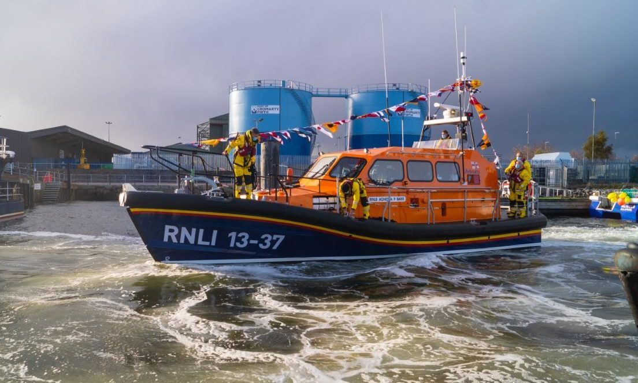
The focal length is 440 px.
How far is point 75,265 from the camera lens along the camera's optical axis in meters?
6.91

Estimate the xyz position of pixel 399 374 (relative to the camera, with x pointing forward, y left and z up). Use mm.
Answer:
(3412, -618, -1403)

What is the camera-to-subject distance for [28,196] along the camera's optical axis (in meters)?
19.5

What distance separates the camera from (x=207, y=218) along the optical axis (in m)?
6.12

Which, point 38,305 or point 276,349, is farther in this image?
point 38,305

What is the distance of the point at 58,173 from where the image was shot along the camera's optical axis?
1066 inches

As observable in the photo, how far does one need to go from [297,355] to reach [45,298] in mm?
3239

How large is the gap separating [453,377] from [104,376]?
8.47 feet

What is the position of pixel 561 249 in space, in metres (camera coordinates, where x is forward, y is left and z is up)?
(9.79, -5.33, -1.28)

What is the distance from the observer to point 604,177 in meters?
30.2

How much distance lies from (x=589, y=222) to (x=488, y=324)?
14932 millimetres

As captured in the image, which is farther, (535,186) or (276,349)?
(535,186)

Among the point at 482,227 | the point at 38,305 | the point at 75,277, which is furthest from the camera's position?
the point at 482,227

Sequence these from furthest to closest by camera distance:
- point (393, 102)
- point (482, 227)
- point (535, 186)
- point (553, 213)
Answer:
point (393, 102) > point (553, 213) > point (535, 186) > point (482, 227)

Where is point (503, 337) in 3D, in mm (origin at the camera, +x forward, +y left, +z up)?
(4227, -1754, -1386)

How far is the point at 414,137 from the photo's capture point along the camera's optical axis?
2872 centimetres

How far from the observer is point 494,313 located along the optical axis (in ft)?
16.3

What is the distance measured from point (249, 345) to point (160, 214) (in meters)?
2.83

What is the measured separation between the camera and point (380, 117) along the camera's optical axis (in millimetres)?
9141

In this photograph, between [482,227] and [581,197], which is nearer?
[482,227]

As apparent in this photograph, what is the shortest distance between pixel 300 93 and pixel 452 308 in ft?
85.9

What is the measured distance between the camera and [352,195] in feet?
23.5

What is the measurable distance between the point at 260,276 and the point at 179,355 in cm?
258
